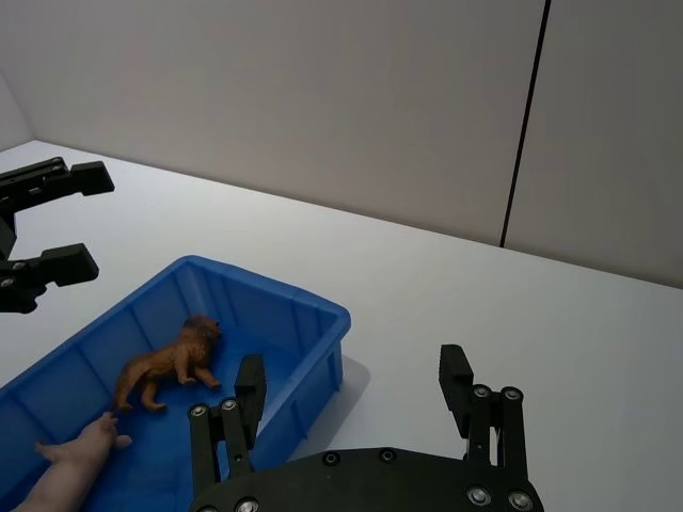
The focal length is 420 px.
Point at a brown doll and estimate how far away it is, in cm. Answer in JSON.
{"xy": [165, 364], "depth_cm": 33.4}
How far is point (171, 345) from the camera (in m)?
0.35
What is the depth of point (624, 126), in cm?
35.7
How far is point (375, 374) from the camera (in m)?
0.35
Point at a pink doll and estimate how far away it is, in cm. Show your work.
Location: (69, 453)
Edge pixels: (39, 445), (92, 486)
Apparent size = √((92 - 39)² + (486 - 445)²) = 67 px
True size ≈ 4.6 cm
Depth = focal length × true size / apparent size = 420 × 4.6 / 67 = 28.8 cm
